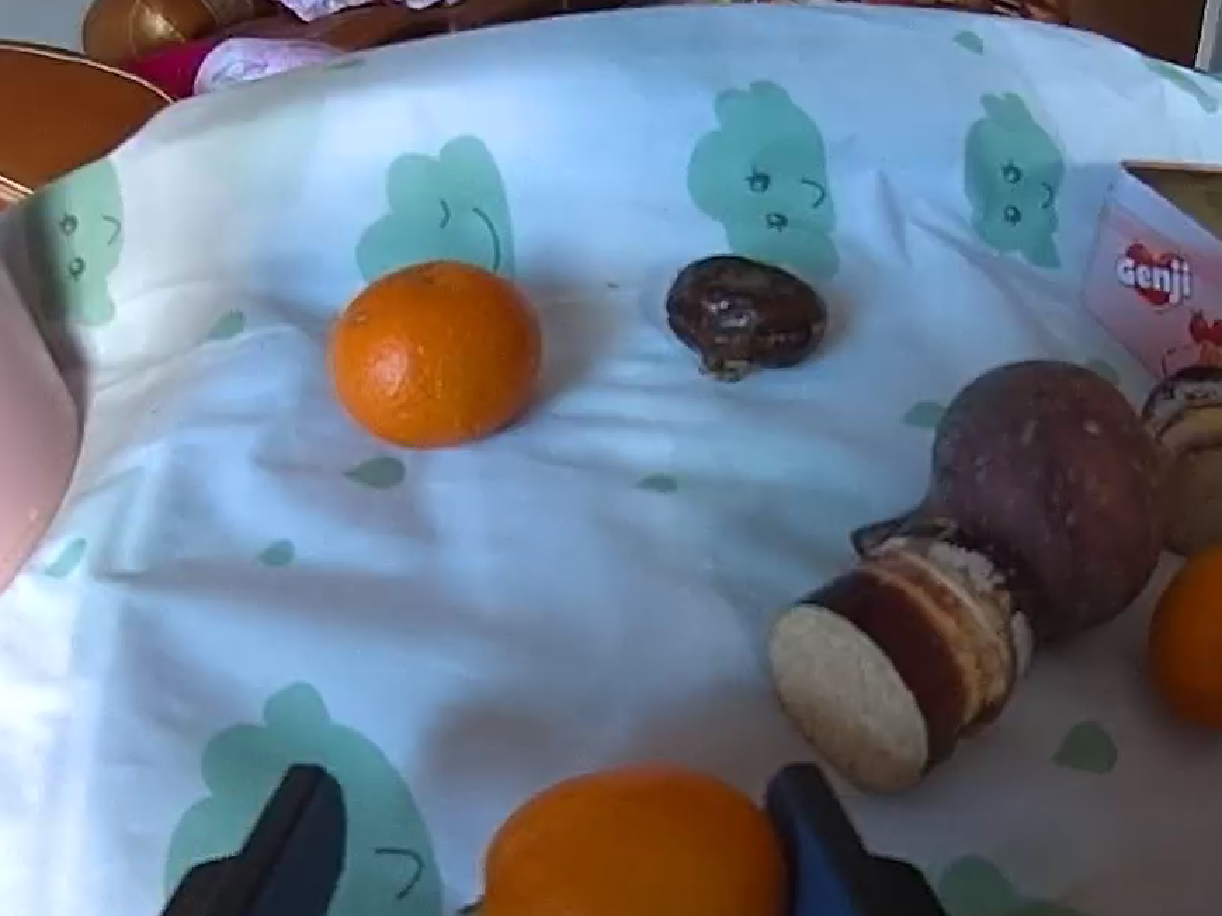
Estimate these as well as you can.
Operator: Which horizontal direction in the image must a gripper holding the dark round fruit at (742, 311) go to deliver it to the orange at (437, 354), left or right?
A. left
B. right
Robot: A
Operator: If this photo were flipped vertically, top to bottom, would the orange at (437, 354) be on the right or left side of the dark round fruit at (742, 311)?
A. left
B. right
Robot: A
